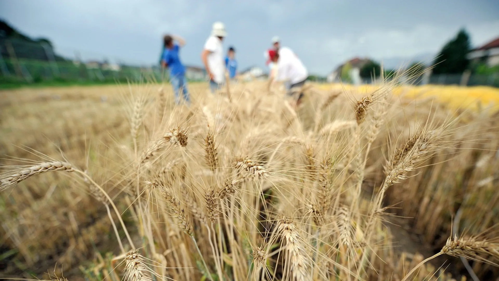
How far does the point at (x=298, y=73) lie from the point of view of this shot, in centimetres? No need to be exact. 452 centimetres.
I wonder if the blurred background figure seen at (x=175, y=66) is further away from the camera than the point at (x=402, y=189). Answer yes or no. Yes.
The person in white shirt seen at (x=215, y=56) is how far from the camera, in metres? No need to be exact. 4.63 metres.
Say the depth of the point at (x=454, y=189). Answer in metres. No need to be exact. 2.90 metres.
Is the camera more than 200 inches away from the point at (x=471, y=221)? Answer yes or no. No.
